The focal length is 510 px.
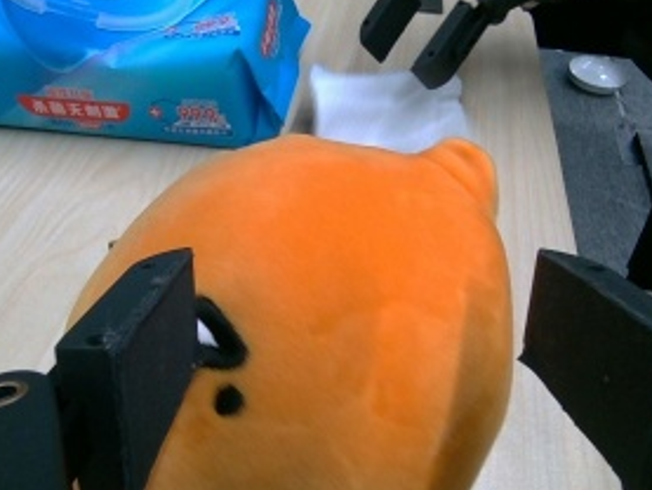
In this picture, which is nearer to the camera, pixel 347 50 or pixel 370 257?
pixel 370 257

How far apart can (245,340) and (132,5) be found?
251 mm

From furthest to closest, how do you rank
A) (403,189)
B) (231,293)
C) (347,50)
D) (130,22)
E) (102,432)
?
(347,50), (130,22), (403,189), (231,293), (102,432)

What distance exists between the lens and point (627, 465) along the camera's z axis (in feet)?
0.238

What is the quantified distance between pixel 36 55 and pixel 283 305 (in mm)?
235

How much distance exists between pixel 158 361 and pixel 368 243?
0.148 feet

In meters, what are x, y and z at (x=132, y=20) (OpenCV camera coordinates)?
(-0.102, -0.119, 0.267)

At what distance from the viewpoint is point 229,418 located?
9.0cm

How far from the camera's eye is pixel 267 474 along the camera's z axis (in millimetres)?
102

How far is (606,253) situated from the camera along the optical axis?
44.49 inches

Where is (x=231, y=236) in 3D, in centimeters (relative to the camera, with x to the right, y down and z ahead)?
(-1.8, -0.2, 9.9)

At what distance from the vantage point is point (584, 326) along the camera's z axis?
0.271 ft

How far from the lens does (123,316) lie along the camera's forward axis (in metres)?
0.070

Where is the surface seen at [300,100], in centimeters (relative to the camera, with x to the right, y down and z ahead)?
(-1.7, -9.2, 32.6)

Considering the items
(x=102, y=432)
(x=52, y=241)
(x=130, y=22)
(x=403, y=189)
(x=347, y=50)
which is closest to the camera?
(x=102, y=432)

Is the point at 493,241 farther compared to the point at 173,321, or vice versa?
the point at 493,241

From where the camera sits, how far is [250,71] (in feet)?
0.845

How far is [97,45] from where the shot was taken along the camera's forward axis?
25.3 centimetres

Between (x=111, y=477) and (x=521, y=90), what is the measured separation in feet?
1.158

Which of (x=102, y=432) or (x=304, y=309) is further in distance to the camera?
(x=304, y=309)

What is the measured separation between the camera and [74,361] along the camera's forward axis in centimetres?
6.3

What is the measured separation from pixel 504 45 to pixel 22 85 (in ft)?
1.072

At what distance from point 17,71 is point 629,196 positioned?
1332 millimetres
